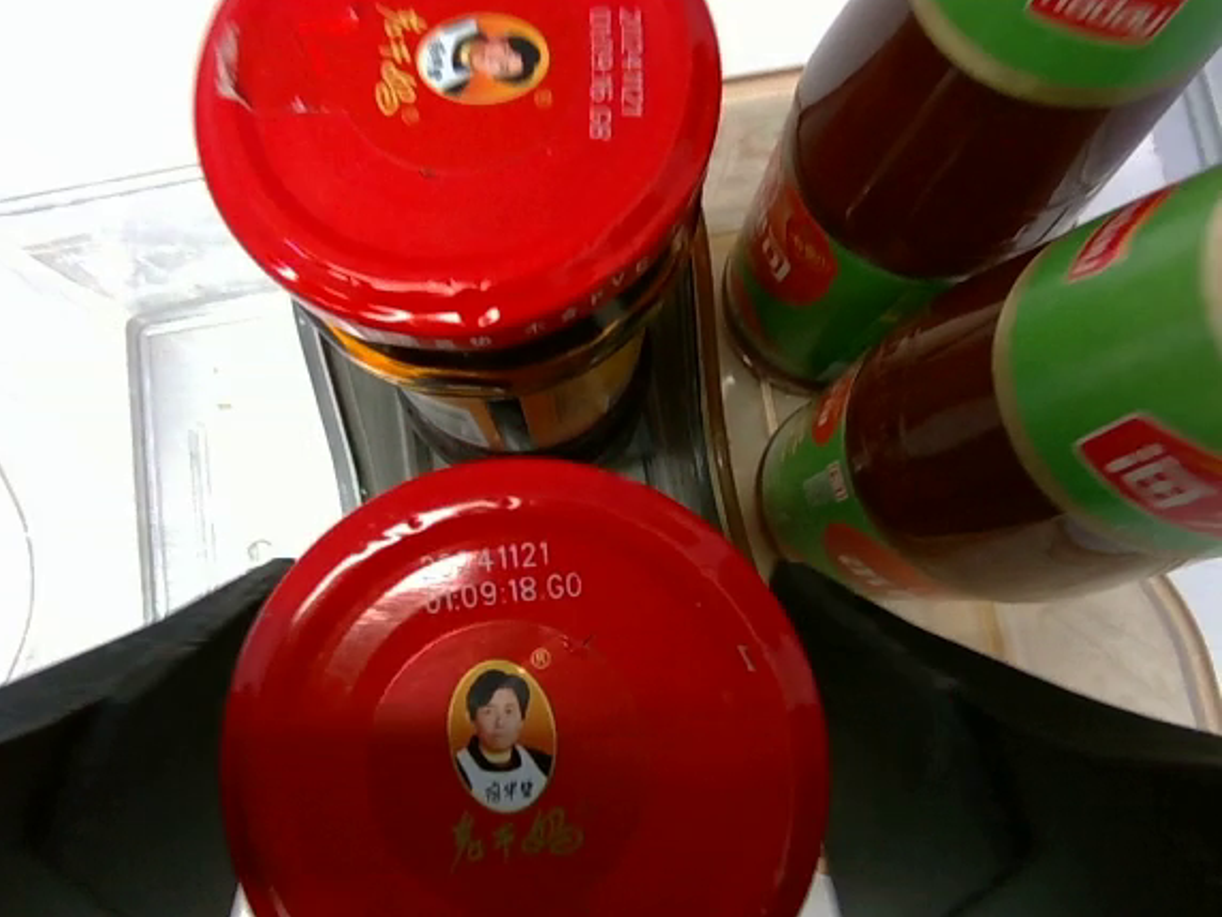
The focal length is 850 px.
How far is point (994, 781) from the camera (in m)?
0.08
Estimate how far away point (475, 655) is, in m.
0.09
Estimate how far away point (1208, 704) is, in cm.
15.6
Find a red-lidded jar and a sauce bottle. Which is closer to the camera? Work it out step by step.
Red-lidded jar: pixel (526, 719), depth ≈ 8.6 cm
Sauce bottle: pixel (981, 84), depth ≈ 10.7 cm
Comparison: 8.6 < 10.7
Closer to the camera: red-lidded jar
